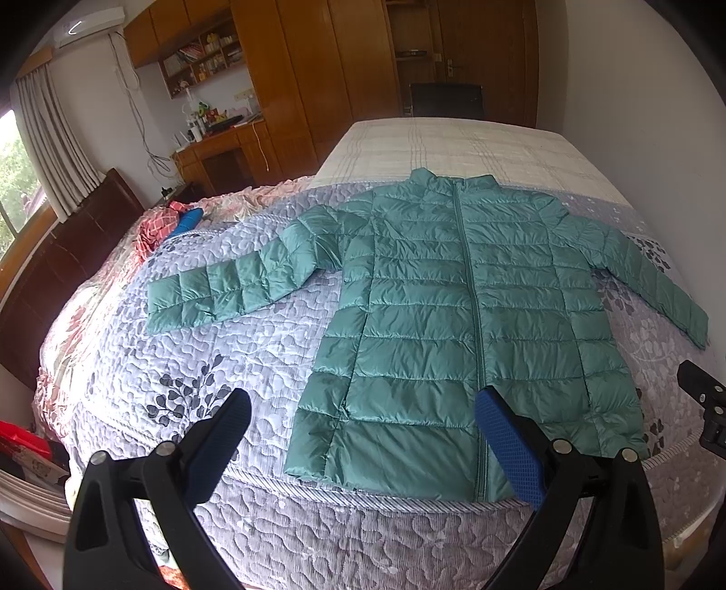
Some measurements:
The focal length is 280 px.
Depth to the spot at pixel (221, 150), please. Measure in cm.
211.1

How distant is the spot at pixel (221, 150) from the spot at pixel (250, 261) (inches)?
96.2

